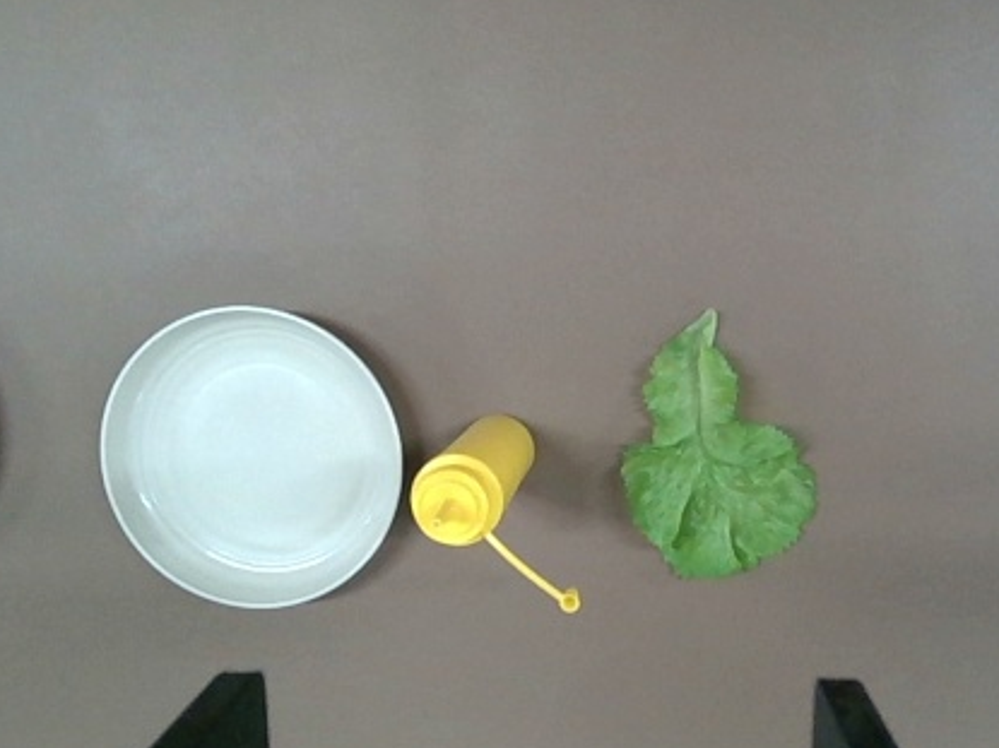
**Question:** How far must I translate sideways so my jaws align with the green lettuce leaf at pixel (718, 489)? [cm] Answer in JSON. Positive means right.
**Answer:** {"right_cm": 8.3}

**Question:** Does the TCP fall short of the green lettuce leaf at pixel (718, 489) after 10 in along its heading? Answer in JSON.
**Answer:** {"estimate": true}

